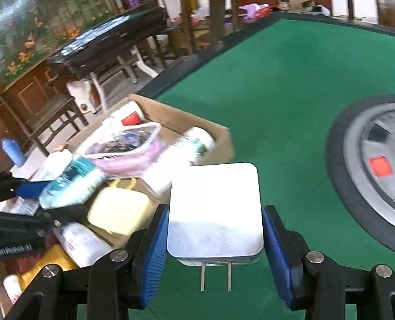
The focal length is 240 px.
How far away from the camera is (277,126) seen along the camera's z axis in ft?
0.867

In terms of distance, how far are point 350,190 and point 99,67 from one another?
1635mm

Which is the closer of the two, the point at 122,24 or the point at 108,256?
the point at 108,256

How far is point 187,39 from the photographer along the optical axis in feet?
2.259

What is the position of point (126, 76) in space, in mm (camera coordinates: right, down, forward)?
(-864, -993, 2661)

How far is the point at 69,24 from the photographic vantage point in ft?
7.531

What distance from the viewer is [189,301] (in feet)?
0.527

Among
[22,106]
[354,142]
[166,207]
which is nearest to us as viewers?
[166,207]

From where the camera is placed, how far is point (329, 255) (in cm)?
15.1

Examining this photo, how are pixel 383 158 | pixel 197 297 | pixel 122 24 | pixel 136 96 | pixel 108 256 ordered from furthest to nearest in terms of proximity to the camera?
pixel 122 24, pixel 136 96, pixel 383 158, pixel 197 297, pixel 108 256

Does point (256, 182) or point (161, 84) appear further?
point (161, 84)

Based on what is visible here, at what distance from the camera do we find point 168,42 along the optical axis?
100.93 inches

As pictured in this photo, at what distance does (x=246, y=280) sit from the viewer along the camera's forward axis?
0.161 meters

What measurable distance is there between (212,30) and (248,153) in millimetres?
694

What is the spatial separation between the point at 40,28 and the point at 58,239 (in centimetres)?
297.5

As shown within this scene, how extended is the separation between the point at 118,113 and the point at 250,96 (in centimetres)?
18.7

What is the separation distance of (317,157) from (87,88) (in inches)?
88.18

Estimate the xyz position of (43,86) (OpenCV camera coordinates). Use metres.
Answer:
(-1.810, -0.825, 2.260)

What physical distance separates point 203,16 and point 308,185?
268.8 centimetres

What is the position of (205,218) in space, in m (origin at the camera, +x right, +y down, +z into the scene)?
(0.004, 0.028, 0.111)

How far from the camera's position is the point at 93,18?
2494mm

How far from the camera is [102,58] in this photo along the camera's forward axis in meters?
1.415

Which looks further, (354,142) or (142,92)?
(142,92)
